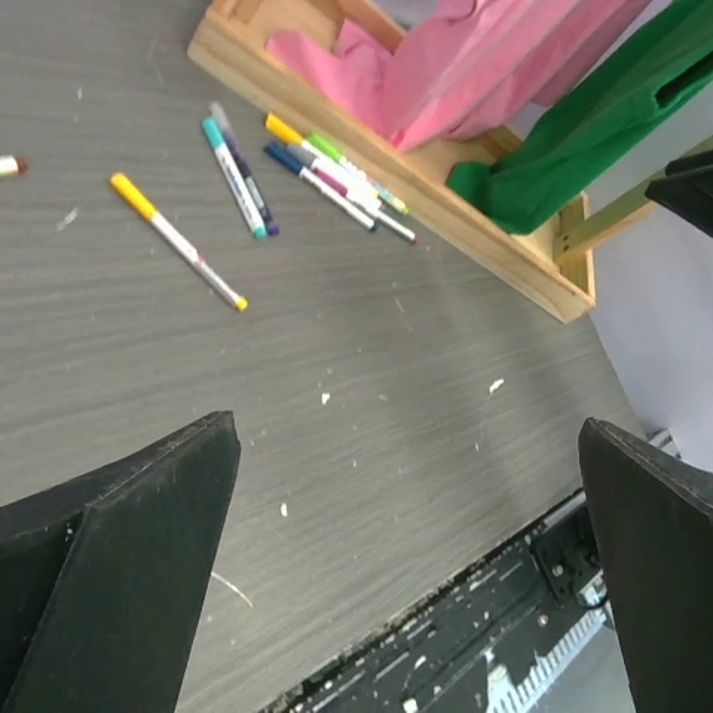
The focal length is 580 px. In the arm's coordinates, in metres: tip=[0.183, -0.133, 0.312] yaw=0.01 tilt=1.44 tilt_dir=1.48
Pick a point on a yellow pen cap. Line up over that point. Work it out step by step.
Yellow pen cap: at (121, 181)
Spot straight below the gripper: (101, 577)
Error right in the picture ≈ -0.064 m (measured parallel to the ground, though from here the point appears right of the landing spot)
Error up in the picture ≈ 0.289 m
Picture right, in the arm's axes = (cos(yaw), sin(yaw)) = (cos(0.01), sin(0.01)) = (1.000, 0.010)
Picture up, in the arm's axes = (-sin(yaw), cos(yaw)) = (-0.010, 1.000)
Move = error right × picture right + error up × picture up = -0.064 × (1.000, 0.010) + 0.289 × (-0.010, 1.000) = (-0.067, 0.288) m
Target = tip + move = (0.183, -0.133) + (-0.067, 0.288) = (0.116, 0.155) m
Distance to move = √((-0.067)² + 0.288²) = 0.296 m
Lined up before moving (within 0.02 m)? 0.296 ≥ 0.02, so no
